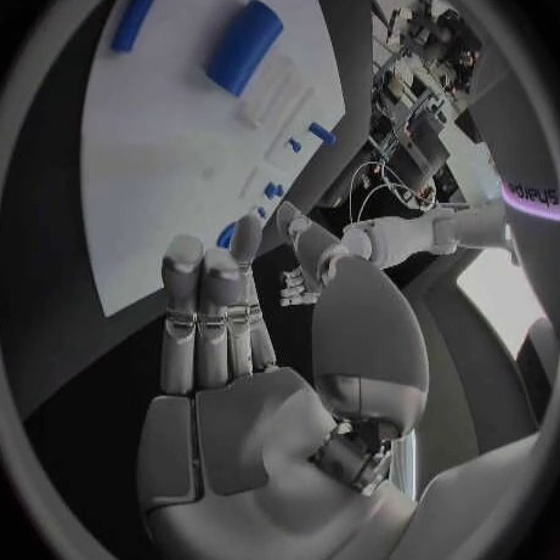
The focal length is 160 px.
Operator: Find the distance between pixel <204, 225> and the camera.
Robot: Approximately 9.2 inches.
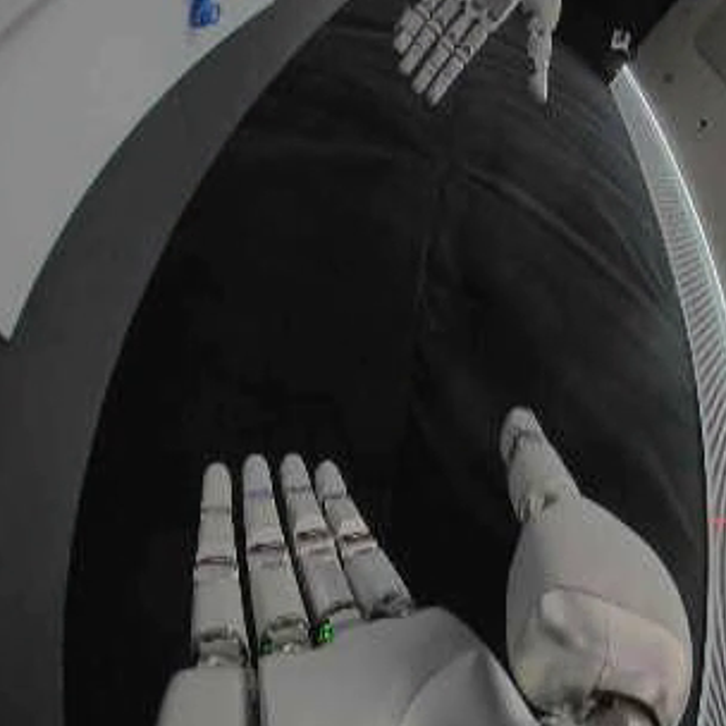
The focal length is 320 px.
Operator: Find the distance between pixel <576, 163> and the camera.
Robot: Approximately 45.5 inches.
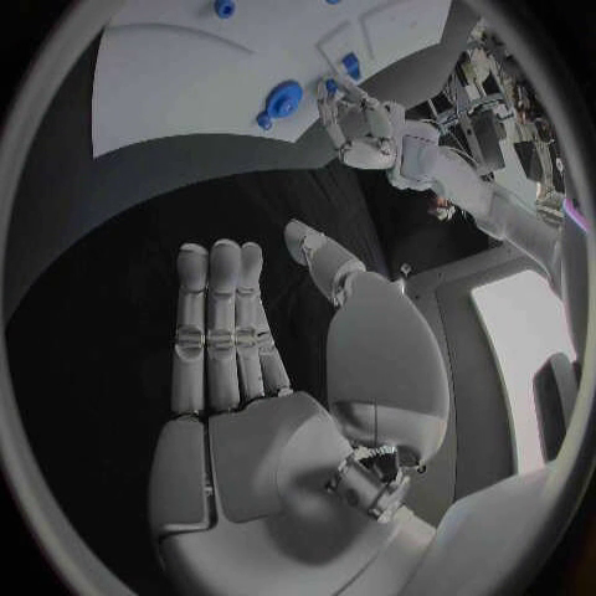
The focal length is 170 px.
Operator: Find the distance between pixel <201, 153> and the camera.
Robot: Approximately 8.1 inches.
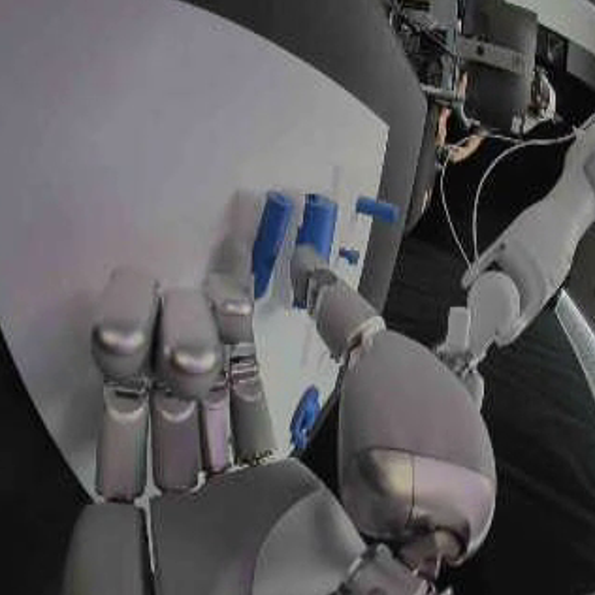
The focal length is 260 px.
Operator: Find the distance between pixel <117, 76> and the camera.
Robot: Approximately 2.3 inches.
